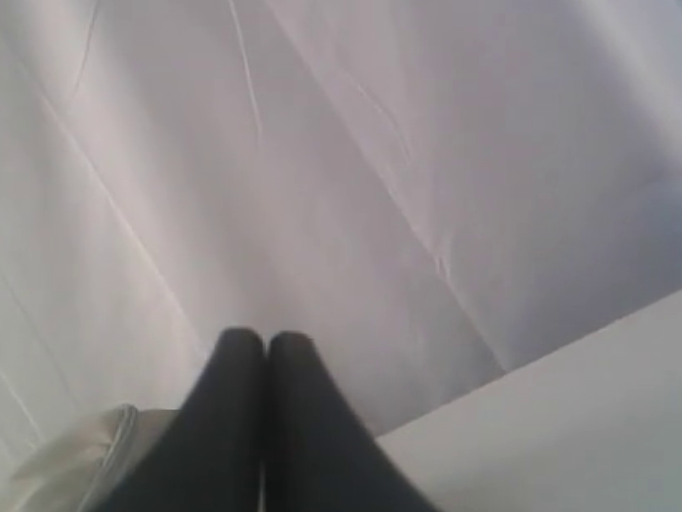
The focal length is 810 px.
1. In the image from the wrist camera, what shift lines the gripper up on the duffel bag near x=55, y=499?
left by 10.2 centimeters and down by 22.2 centimeters
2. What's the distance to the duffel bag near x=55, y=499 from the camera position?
41.0 centimeters
